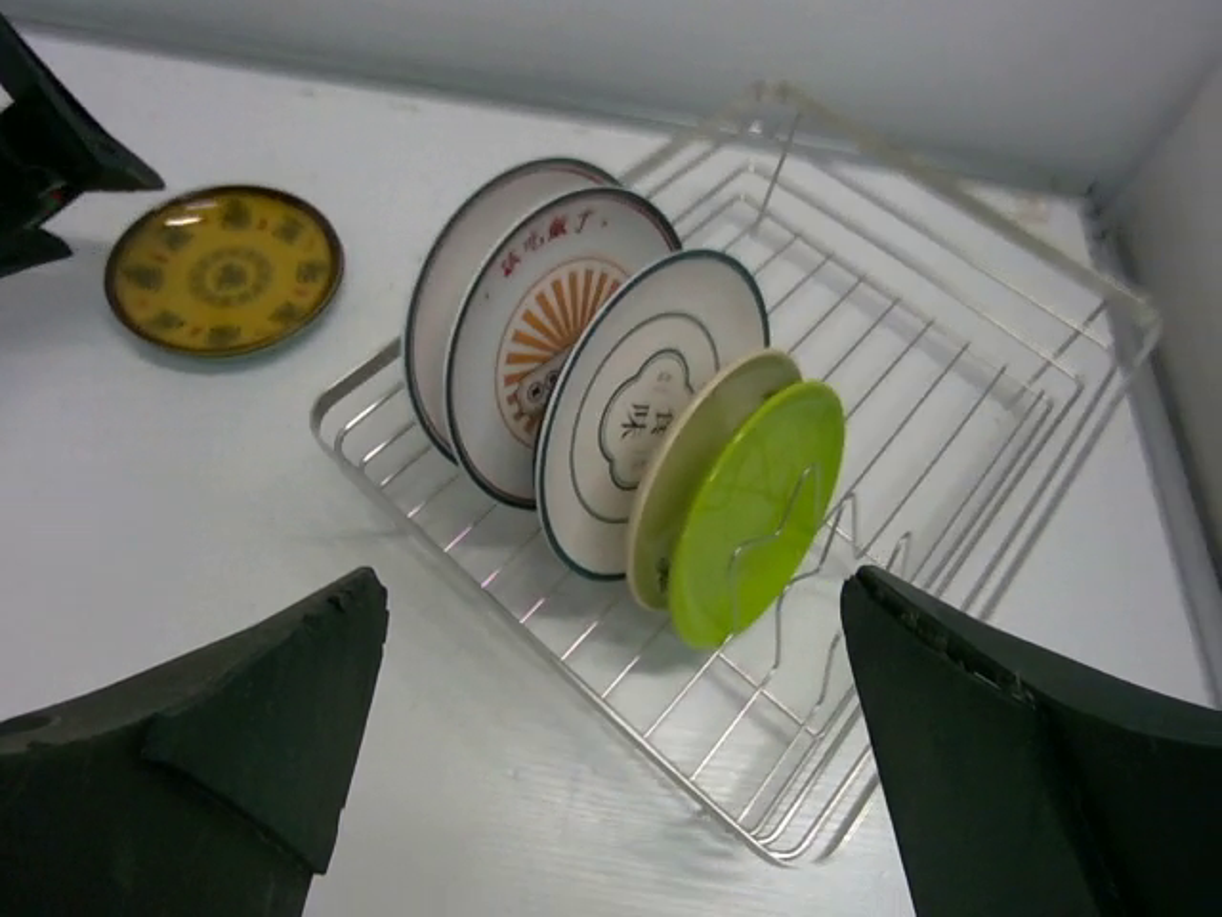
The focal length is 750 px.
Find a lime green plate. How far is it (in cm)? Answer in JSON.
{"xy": [760, 505], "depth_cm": 36.1}
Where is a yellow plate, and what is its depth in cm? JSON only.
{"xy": [222, 272], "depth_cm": 50.2}
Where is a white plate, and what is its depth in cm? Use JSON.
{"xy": [690, 316], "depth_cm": 37.4}
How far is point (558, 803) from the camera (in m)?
0.372
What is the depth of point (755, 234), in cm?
57.8
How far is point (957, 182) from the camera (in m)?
0.635
